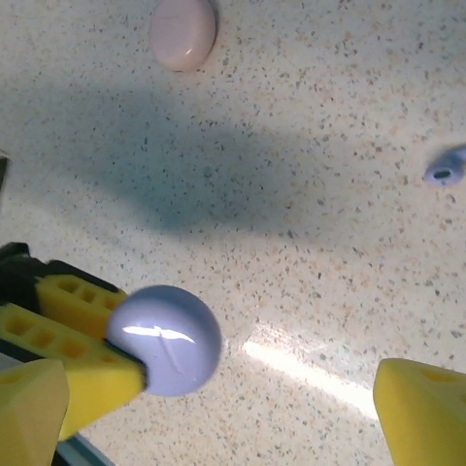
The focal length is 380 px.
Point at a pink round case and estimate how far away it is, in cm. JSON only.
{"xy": [183, 31], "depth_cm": 23.5}
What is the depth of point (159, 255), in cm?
29.4
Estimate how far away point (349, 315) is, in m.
0.21
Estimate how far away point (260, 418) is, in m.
0.25
